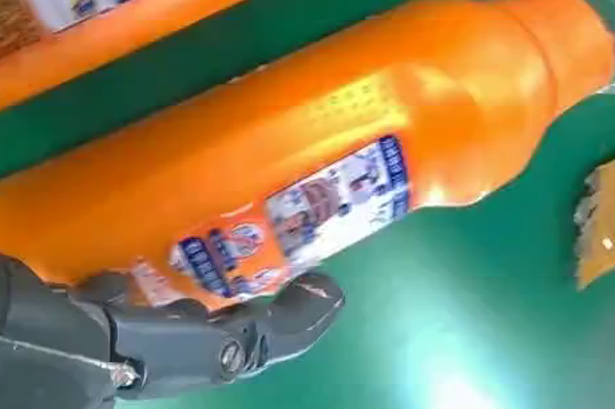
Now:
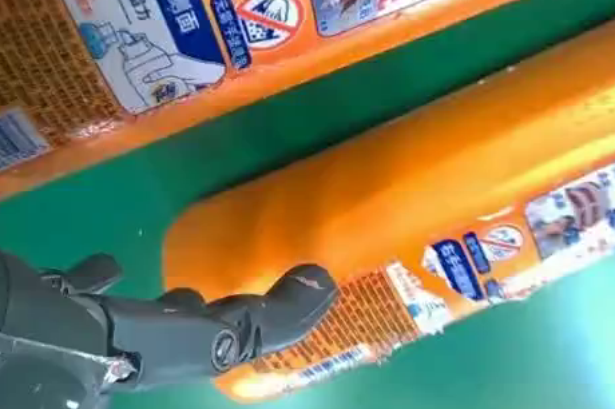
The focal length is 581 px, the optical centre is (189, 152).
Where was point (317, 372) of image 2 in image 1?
hidden
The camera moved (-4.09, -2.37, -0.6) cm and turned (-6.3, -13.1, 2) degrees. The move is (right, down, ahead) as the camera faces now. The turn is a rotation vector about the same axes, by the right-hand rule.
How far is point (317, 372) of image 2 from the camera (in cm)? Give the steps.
In image 1: hidden, so can't triangulate
Estimated depth ≈ 22.2 cm
